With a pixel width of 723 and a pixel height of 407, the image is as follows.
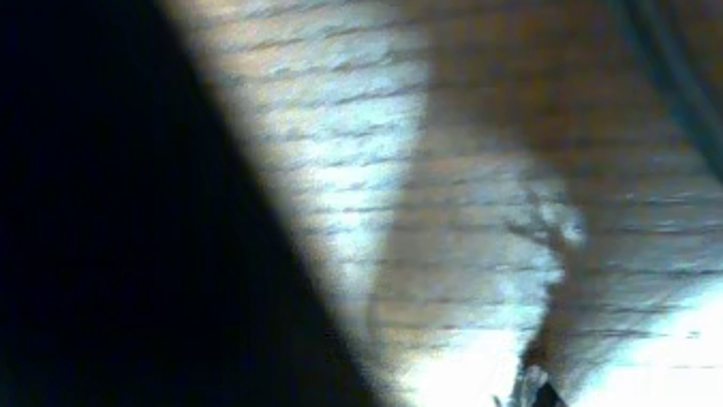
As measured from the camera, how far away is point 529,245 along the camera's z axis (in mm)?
80

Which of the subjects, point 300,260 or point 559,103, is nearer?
point 559,103

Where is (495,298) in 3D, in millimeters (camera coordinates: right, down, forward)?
(17, 12, 87)

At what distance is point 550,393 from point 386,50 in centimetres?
5.2

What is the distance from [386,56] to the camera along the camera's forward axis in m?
0.07

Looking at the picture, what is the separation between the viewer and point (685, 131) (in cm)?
6.5

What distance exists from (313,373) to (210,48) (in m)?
0.06

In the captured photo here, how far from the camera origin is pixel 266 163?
0.09 metres

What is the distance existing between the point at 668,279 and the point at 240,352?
0.223 feet

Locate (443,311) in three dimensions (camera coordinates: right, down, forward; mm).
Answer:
(11, 14, 92)

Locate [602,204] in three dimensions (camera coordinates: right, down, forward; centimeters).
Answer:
(2.6, 0.0, 7.3)

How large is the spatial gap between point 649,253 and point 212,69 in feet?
0.18

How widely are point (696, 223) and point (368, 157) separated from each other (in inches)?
1.45

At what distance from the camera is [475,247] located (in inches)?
3.29

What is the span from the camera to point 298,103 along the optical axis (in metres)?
0.08

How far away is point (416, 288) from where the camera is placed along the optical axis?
0.299 feet

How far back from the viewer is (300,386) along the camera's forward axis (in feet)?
0.37

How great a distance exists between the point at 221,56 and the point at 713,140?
0.05 meters

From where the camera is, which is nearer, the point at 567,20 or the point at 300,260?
the point at 567,20

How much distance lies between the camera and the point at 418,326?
9.6cm

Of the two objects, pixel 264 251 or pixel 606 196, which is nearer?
pixel 606 196
